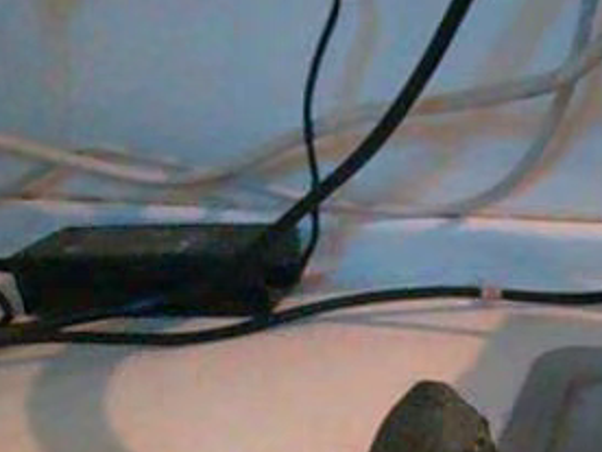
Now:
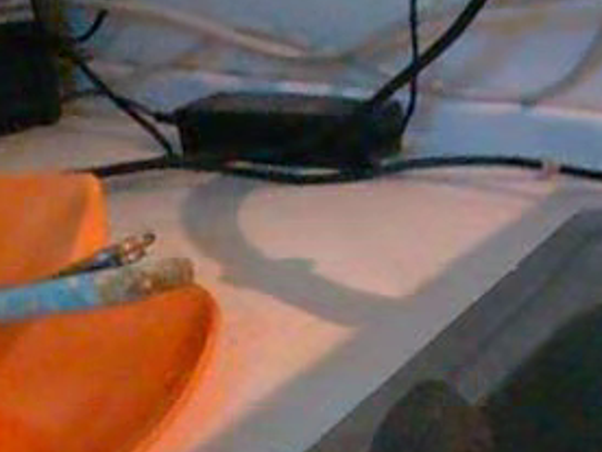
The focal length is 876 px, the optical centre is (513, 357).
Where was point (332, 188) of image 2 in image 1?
[223, 348]
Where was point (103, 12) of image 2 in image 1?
out of view
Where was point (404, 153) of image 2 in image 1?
[307, 289]
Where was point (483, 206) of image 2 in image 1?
[422, 354]
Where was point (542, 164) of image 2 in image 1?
[479, 291]
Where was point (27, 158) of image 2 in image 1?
out of view
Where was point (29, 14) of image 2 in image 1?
out of view
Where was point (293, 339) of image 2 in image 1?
out of view
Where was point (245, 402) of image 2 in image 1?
out of view
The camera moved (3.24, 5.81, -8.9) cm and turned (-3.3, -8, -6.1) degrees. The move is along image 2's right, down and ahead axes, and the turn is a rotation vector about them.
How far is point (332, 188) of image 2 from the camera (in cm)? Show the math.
Match in image 1: (223, 348)
Lens distortion: small
Corrected for the turn = (223, 348) rotated by (3.3, 8, 6.1) degrees = (358, 275)
Shift in y = 275 - 188 = 87 px
Pixels from centre = 275 - 357 = -82 px
Depth = (focal length * move down - pixels from centre * move ahead) / shift = (876 * 5.81 - (-82) * (-8.9)) / 87 = (5089.56 - 729.8) / 87 = 4359.76 / 87 = 50.1 cm
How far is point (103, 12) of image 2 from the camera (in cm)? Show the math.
Match in image 1: out of view, so can't triangulate
Depth ~ 60.8 cm
